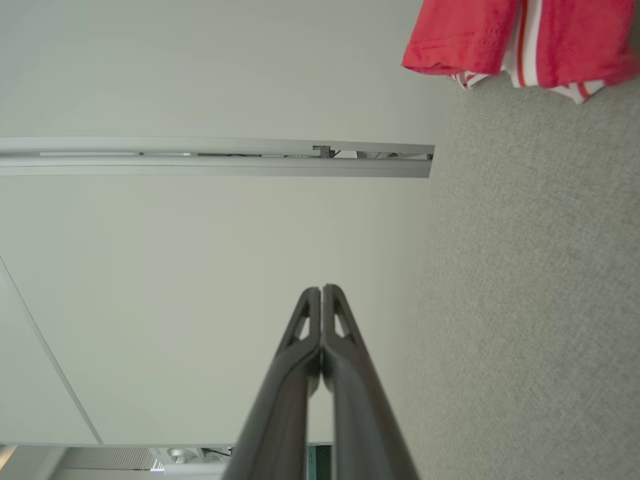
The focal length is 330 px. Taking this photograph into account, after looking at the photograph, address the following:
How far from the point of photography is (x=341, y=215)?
738 mm

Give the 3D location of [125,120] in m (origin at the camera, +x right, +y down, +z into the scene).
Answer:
(-0.381, -0.234, 0.655)

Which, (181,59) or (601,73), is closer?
(601,73)

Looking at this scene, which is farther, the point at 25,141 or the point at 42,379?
the point at 42,379

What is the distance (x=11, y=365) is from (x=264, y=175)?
0.941m

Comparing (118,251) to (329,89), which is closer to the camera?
(329,89)

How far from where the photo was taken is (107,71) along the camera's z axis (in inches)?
24.29

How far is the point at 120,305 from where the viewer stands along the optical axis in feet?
2.745

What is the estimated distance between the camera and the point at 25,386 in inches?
36.45

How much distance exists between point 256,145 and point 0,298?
77.4 cm

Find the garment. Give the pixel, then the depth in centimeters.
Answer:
[466, 34], 20.0 centimeters

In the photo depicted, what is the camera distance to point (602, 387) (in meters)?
0.147

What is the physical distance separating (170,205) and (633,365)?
76.6 cm

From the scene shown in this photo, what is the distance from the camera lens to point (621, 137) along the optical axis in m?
0.152

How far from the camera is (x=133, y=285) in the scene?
31.93 inches

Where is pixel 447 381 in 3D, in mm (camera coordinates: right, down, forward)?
(127, 141, 318)

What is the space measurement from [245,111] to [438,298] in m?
0.506

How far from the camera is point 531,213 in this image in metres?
0.210
